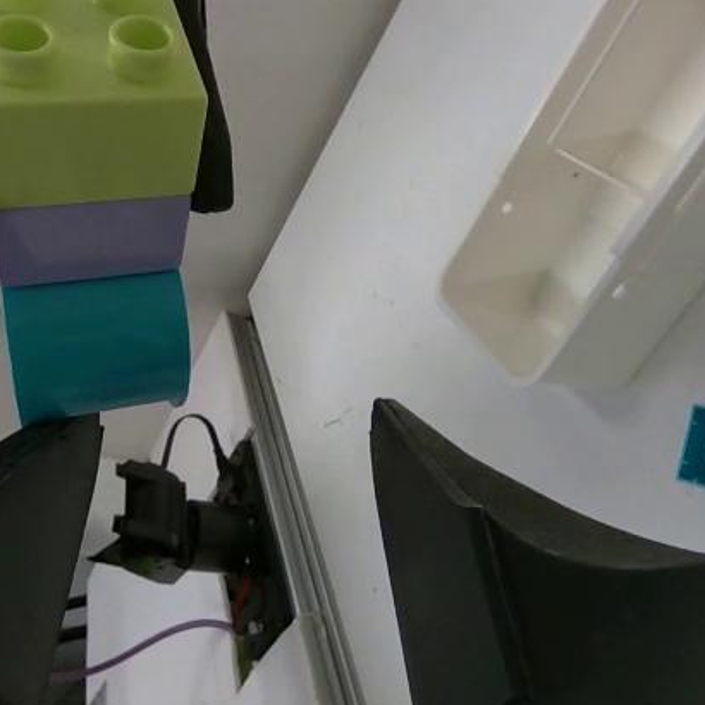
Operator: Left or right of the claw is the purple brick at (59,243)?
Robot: left
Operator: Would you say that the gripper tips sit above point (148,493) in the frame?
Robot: yes
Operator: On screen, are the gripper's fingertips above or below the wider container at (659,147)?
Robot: below
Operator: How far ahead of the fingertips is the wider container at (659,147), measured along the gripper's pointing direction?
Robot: 19.8 centimeters
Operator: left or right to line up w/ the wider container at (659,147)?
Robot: right
